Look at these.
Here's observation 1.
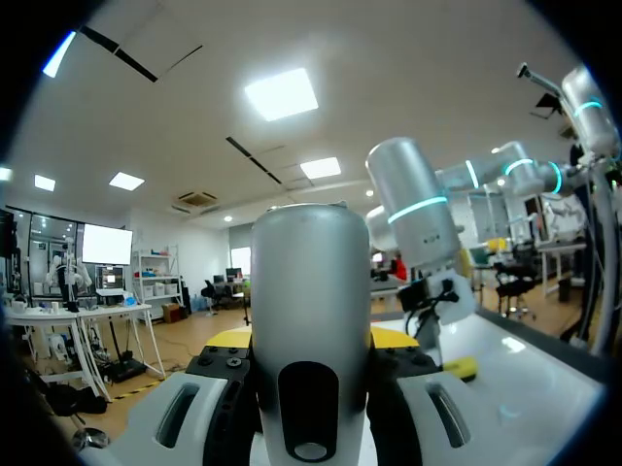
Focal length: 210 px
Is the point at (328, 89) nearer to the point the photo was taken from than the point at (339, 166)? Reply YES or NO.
YES
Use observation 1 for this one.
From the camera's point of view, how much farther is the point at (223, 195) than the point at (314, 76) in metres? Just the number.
2.45
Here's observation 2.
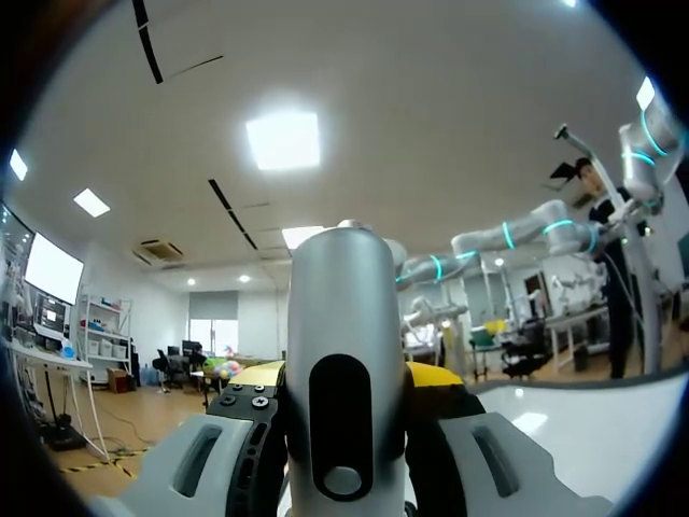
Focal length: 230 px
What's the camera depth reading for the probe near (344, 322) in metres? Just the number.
0.08
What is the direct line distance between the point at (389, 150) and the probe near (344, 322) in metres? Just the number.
2.26
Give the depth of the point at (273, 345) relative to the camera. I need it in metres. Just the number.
4.63
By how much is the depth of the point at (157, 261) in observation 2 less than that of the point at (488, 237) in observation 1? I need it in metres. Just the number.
0.75
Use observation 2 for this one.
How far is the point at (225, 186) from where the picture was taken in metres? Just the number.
2.10
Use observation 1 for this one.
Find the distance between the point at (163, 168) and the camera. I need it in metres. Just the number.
2.36
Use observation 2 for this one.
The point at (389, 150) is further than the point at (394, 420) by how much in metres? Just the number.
1.91
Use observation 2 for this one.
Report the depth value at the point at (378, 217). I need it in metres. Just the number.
3.11
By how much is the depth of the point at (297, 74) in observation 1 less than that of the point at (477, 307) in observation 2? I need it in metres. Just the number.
3.80
